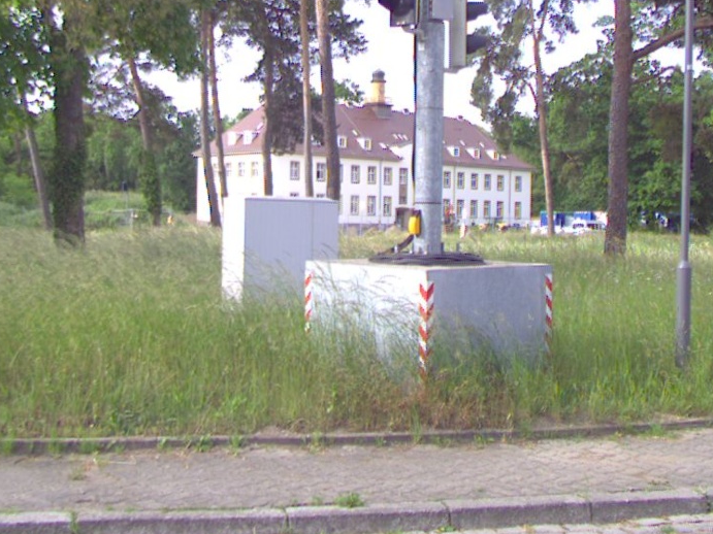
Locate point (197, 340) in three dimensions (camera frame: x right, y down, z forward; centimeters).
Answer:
(-116, 51, 735)

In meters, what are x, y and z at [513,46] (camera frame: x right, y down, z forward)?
(11.19, -15.29, 73.89)

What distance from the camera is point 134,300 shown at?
307 inches

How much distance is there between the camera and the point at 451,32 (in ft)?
27.0

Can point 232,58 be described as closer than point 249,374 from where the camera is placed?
No

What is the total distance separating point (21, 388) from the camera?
6725 mm

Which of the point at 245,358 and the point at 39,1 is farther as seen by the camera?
the point at 39,1

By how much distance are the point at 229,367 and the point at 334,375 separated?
0.78 m

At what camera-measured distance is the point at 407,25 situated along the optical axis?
26.1 feet

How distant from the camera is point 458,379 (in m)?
7.13

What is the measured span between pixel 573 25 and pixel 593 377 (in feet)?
231

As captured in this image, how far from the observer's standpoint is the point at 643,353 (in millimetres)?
8391

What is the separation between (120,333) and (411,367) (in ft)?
7.07

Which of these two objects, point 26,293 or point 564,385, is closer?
point 564,385

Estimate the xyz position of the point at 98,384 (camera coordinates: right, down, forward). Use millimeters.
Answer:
(-1749, 761, 6867)

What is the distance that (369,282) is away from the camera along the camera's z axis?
23.5ft

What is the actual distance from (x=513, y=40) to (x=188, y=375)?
7081 centimetres

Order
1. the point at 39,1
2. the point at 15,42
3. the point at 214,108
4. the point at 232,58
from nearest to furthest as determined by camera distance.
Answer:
the point at 39,1, the point at 15,42, the point at 214,108, the point at 232,58

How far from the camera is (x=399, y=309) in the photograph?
709cm

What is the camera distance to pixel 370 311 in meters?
7.42

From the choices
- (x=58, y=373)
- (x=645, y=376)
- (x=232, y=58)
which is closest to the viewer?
(x=58, y=373)

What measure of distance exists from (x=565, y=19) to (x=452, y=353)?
70.6 m

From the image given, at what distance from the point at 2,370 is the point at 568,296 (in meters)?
5.36
